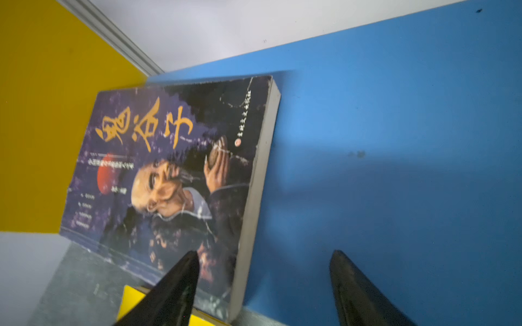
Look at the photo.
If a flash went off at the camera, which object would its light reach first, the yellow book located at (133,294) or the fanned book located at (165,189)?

the fanned book

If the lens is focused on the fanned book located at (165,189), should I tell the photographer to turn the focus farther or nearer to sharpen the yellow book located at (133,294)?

farther

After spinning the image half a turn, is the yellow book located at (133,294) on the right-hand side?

yes

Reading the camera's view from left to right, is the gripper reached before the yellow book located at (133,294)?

no

